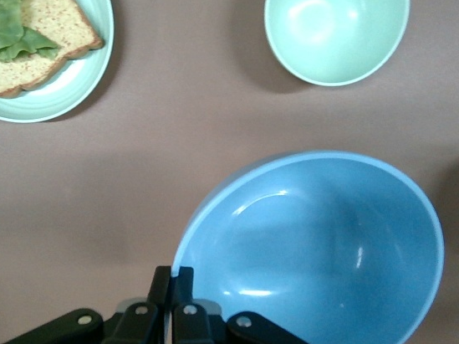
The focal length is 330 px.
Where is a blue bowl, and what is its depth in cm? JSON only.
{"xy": [320, 242], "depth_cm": 19.2}
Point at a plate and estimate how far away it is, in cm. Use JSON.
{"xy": [71, 84], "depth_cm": 35.6}
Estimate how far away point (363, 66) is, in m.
0.323
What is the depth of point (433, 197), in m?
0.395
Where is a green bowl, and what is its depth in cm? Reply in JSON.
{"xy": [335, 22], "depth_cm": 34.4}
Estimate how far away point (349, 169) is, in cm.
16.1
